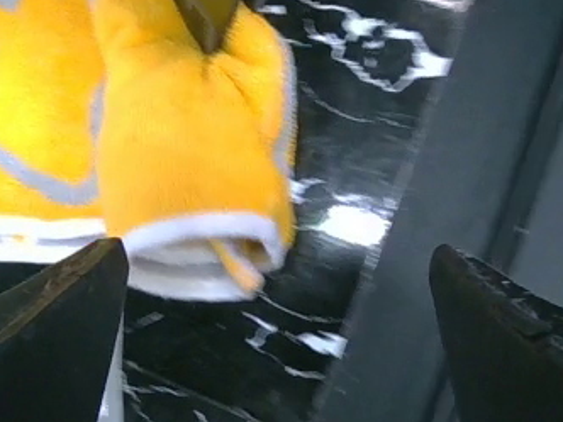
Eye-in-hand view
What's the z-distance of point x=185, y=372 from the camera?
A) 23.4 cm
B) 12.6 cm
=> A
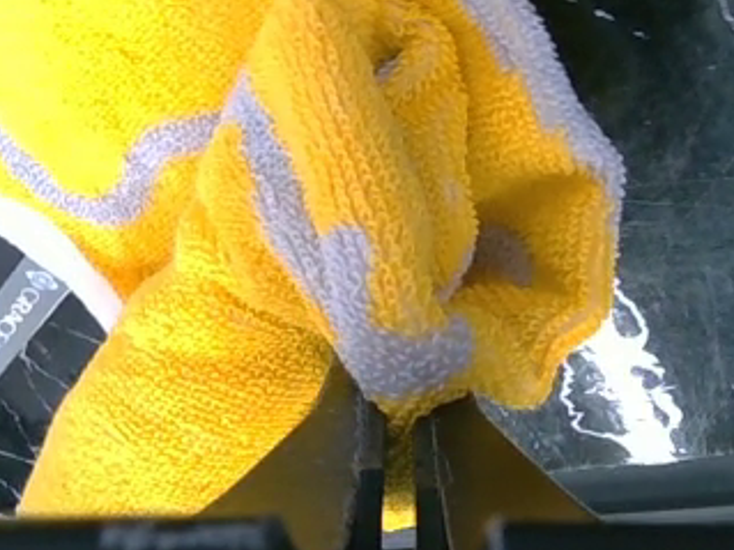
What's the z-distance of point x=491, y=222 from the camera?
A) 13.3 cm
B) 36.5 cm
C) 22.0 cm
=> A
